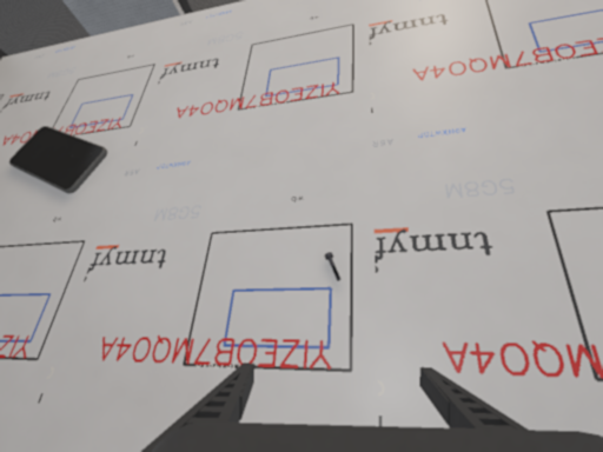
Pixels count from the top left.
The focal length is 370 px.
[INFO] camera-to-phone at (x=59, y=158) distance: 18.7 inches
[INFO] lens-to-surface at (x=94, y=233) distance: 15.9 inches
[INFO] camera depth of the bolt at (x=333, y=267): 12.1 inches
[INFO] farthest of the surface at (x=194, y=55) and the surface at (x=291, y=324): the surface at (x=194, y=55)
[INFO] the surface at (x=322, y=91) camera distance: 16.7 inches
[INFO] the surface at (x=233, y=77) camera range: 18.8 inches
